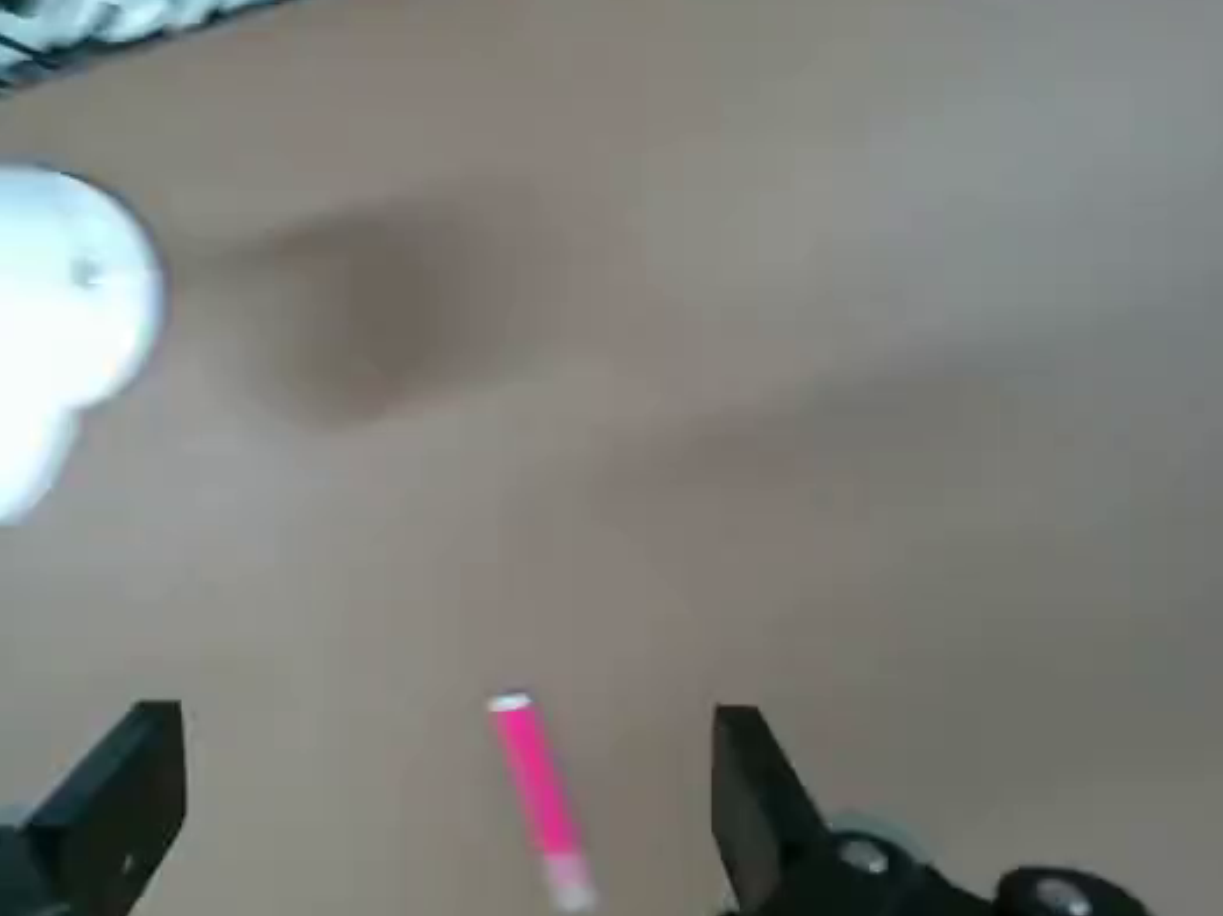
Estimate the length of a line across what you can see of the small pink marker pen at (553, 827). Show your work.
Physical size ≈ 13.6 cm
Edge pixels: (507, 694), (581, 909)
Size in pixels = √((581 − 507)² + (909 − 694)²) = 227 px
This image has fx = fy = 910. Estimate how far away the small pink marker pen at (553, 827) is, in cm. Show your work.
Depth = focal length × physical size / size in pixels = 910 × 13.6 / 227 = 54.5 cm
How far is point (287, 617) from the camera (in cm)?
53.4
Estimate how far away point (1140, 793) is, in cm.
52.1
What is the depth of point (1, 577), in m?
0.540
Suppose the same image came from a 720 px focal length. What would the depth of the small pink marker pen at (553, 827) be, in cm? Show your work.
Depth = focal length × physical size / size in pixels = 720 × 13.6 / 227 = 43.1 cm
